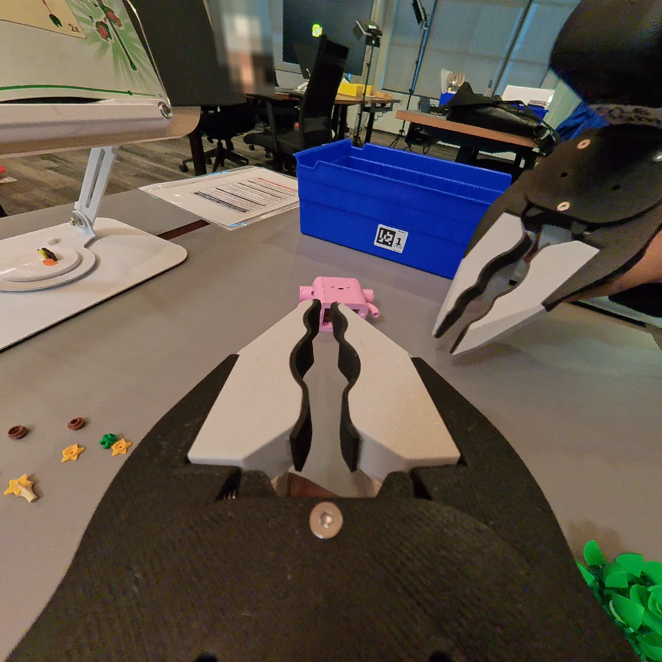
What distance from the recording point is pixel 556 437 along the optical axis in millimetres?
214

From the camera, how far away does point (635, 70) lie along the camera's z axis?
0.352 feet

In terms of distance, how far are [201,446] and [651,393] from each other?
1.273ft

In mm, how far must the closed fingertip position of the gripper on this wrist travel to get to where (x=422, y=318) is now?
181

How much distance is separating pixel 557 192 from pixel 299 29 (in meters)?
6.839

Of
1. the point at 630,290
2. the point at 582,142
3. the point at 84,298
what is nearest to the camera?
the point at 582,142

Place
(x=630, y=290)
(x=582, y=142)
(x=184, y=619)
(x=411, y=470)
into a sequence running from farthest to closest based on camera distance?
(x=630, y=290), (x=582, y=142), (x=411, y=470), (x=184, y=619)

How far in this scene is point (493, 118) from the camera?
3.951 feet

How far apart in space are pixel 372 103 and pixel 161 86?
4.259 m

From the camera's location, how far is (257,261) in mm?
346

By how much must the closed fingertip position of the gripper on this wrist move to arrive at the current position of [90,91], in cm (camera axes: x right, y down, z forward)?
(-16.6, -15.1, 3.9)

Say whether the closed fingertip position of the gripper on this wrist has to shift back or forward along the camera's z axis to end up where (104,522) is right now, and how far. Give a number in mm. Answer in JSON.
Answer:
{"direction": "back", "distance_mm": 99}

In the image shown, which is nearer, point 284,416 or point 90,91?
point 284,416

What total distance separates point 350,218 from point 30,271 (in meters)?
0.337

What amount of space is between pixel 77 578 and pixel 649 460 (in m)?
0.330

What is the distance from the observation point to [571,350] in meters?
0.296

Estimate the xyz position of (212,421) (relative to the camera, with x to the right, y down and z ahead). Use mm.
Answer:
(-31, 24, 73)

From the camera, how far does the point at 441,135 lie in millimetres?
1371

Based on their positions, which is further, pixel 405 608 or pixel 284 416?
pixel 284 416

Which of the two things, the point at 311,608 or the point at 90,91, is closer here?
the point at 311,608

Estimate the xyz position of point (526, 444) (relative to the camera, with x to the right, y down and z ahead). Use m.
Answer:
(0.144, 0.084, 0.205)

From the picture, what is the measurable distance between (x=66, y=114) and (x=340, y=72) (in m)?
2.295

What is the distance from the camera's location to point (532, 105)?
5.642 feet

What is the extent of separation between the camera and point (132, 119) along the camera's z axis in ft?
0.685

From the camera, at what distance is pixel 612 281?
0.580ft

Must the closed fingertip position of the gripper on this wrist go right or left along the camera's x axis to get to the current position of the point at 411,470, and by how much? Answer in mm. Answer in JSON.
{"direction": "right", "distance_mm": 18}

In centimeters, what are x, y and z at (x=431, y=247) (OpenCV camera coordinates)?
(12.8, -10.7, 35.5)
